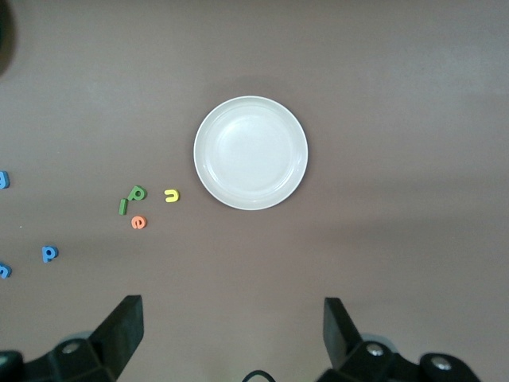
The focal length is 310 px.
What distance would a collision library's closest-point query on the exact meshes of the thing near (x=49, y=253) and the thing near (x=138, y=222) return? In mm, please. 165
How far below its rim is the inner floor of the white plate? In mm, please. 20
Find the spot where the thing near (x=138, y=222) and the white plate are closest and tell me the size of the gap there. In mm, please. 137
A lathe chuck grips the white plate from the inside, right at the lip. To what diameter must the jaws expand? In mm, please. 187
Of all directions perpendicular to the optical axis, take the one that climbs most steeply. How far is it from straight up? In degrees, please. 78
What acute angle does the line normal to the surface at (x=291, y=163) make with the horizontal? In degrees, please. 63
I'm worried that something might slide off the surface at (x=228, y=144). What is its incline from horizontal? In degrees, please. 1
